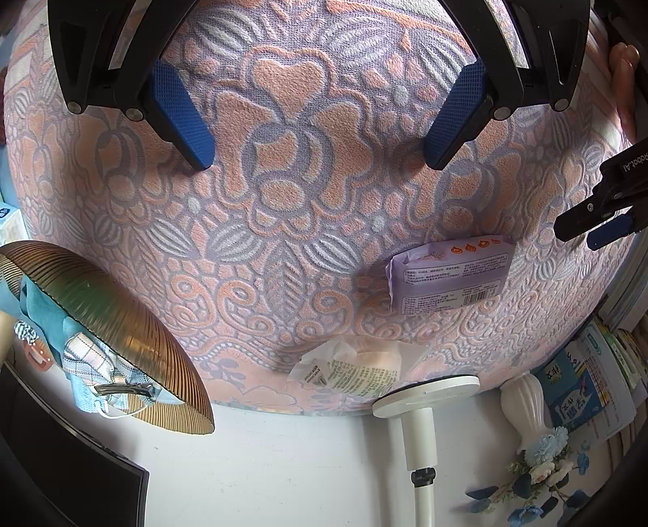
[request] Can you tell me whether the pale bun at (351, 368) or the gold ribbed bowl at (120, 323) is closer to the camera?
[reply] The gold ribbed bowl
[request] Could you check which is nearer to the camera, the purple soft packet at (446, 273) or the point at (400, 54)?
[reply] The point at (400, 54)
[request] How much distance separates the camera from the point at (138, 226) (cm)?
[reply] 12.6 cm
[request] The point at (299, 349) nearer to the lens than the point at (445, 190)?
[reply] No
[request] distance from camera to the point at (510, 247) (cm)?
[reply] 11.9 cm
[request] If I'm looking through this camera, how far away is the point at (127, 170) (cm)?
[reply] 10.5 cm
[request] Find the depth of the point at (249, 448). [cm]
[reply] 27.4 cm
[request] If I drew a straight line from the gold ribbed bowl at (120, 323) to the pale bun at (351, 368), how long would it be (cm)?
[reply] 15.4 cm
